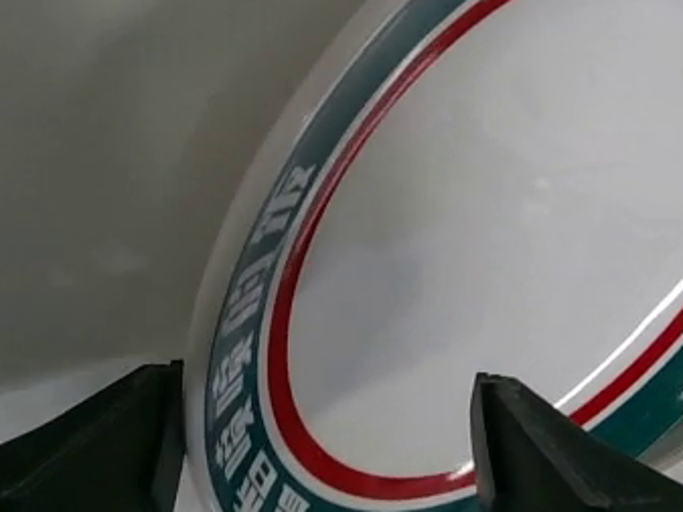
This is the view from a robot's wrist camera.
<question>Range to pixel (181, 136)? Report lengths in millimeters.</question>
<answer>134 mm</answer>
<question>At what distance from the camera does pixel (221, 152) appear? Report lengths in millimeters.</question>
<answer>140 mm</answer>
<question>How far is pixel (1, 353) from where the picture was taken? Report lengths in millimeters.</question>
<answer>139 mm</answer>
